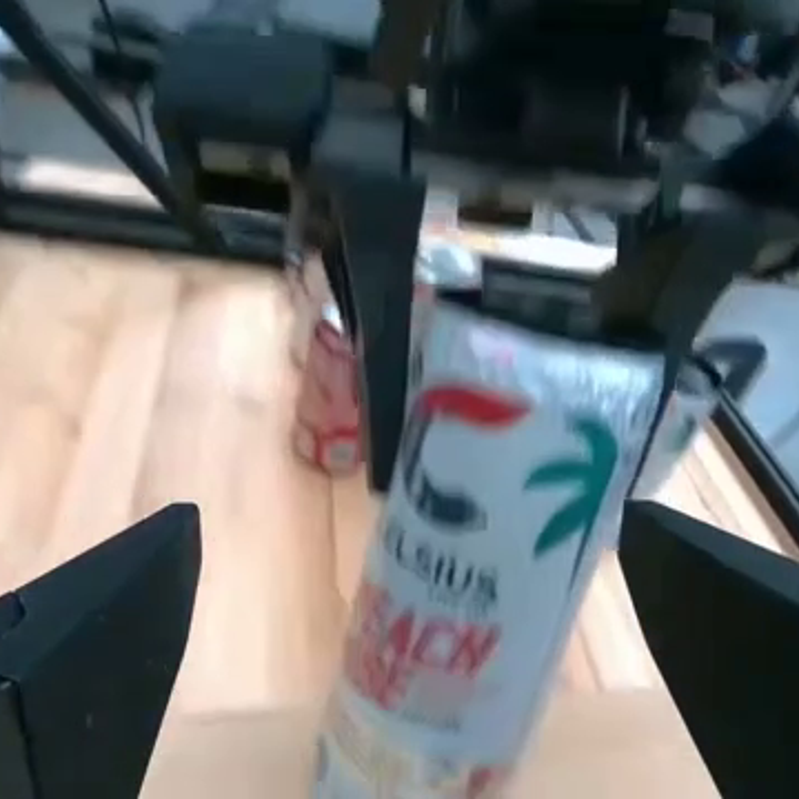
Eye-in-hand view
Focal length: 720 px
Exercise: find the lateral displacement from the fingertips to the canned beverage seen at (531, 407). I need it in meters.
0.026m to the right
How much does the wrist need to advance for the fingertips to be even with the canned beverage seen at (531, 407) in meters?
~0.042m
